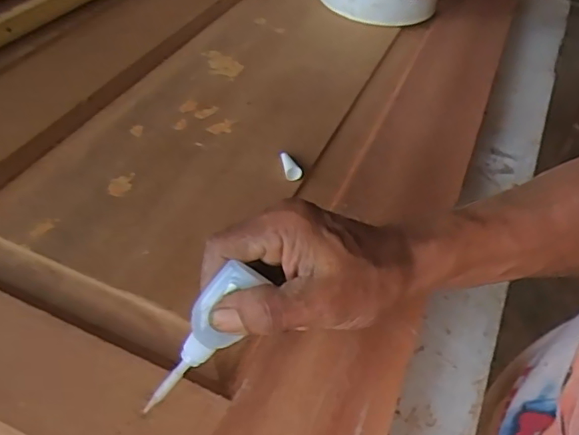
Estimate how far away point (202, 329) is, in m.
0.297
